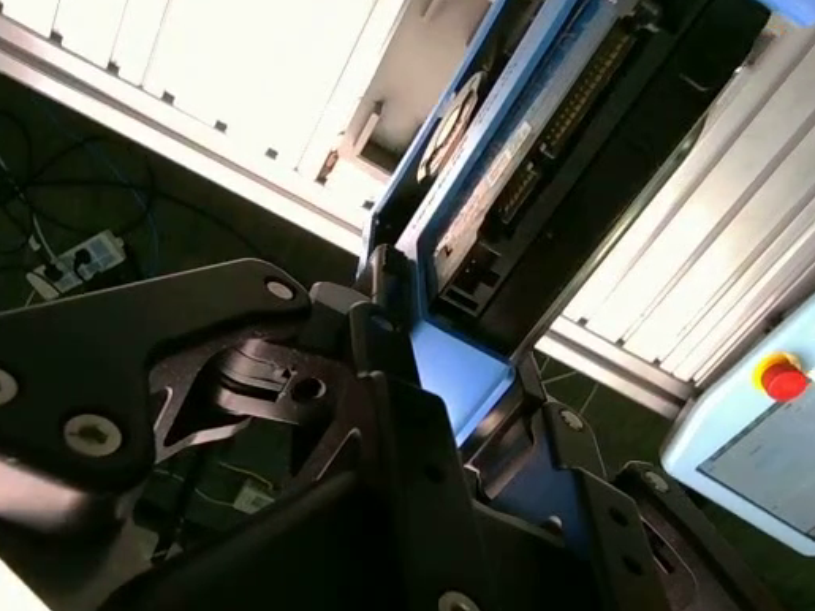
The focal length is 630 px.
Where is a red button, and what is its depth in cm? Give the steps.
Position in the image: (784, 380)
Endpoints: (769, 367), (798, 396)
Apparent size = sqrt((798 - 769)^2 + (396 - 367)^2) = 41 px
Actual size: about 3.1 cm
Depth = focal length * actual size / apparent size = 630 * 3.1 / 41 = 47.6 cm
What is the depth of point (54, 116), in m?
1.24
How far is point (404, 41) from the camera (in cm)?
40.7
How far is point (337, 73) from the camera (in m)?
0.42
